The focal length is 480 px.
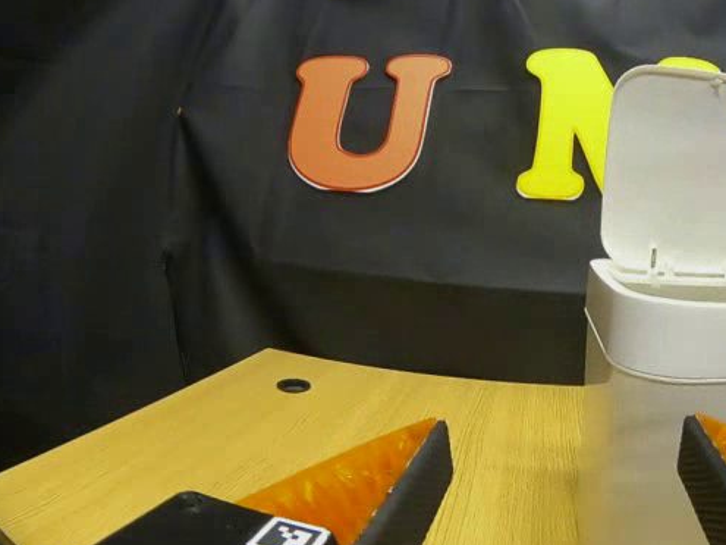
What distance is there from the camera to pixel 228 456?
21.17 inches

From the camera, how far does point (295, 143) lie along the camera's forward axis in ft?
2.724

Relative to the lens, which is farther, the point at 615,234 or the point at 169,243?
the point at 169,243

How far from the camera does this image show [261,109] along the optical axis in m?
0.846

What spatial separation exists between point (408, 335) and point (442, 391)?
0.410 feet

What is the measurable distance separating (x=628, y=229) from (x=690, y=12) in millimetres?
611

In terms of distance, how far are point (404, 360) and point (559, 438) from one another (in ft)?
1.074

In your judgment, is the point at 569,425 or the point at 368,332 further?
the point at 368,332

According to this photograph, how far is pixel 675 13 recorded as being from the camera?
553mm

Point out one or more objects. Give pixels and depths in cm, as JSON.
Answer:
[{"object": "white garbage bin", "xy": [657, 479], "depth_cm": 19.1}, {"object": "wooden table", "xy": [255, 431], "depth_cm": 60.7}]

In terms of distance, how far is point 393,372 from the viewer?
0.816 meters

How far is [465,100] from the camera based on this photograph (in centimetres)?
71.5

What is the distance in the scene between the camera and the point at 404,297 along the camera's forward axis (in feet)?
2.575

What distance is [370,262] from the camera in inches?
31.42

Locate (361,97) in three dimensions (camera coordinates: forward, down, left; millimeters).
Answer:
(780, -338, 23)

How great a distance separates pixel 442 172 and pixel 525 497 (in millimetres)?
554

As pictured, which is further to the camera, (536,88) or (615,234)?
(536,88)

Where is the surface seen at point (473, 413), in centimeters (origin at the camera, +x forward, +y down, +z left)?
(65.0, 23.5, -14.6)
